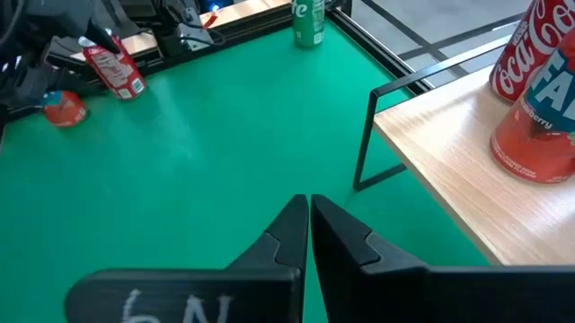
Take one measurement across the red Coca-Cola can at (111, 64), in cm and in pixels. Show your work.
Physical span ≈ 6.5 cm
Endpoints: (98, 74), (128, 53)
Apparent span = sqrt((128 - 98)^2 + (74 - 53)^2) = 37 px
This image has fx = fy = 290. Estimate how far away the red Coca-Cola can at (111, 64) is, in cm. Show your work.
Distance from the camera = focal length * physical span / apparent span = 290 * 6.5 / 37 = 50.9 cm
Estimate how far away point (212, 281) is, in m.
0.034
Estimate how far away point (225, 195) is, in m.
0.430
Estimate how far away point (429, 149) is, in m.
0.270
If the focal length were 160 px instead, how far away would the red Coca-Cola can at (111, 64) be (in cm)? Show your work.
Distance from the camera = focal length * physical span / apparent span = 160 * 6.5 / 37 = 28.1 cm
